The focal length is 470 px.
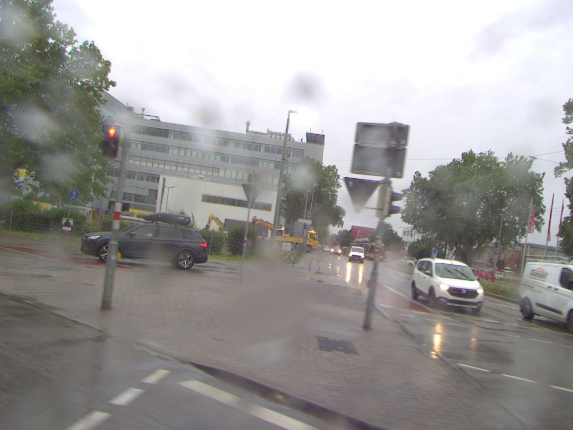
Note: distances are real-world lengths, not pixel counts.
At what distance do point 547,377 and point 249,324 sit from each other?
512 cm

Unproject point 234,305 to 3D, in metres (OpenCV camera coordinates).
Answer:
(-1.17, 2.00, 10.81)

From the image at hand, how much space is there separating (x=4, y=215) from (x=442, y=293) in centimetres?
2868

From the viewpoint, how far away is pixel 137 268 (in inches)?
686

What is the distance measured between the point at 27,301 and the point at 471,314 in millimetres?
12485

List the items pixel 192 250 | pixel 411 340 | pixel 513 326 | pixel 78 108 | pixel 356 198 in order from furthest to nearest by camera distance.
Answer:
pixel 78 108, pixel 192 250, pixel 513 326, pixel 356 198, pixel 411 340

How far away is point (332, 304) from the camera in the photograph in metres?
13.7

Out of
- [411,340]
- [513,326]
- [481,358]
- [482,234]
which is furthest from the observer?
[482,234]

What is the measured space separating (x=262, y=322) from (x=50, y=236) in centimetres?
2425

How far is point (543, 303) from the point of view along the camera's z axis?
14423mm

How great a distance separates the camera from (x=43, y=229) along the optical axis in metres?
31.8

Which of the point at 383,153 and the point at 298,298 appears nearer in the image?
the point at 383,153

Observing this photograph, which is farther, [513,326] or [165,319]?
[513,326]

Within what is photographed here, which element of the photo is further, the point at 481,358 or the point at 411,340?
the point at 411,340

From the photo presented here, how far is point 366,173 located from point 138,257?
11030mm

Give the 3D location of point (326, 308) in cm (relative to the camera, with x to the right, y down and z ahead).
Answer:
(106, 239, 1231)

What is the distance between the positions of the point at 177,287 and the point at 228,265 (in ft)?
39.2

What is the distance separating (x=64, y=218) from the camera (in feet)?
88.4

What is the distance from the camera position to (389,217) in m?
10.0

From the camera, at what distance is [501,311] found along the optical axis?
17037mm

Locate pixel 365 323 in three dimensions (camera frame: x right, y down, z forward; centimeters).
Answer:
(170, 224, 995)

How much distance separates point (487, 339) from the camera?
10.2 metres

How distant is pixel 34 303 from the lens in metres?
8.59
